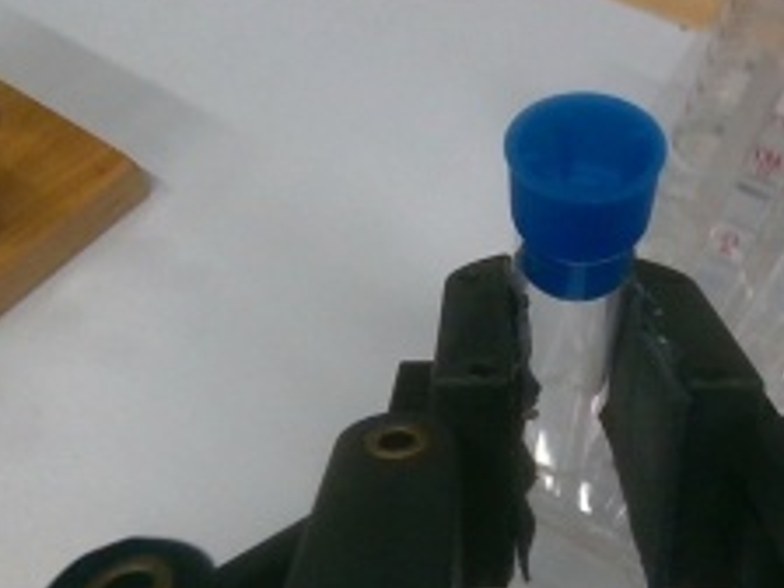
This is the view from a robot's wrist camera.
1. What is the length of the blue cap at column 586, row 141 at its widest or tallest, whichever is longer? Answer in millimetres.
About 20mm.
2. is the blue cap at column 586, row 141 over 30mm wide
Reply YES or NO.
NO.
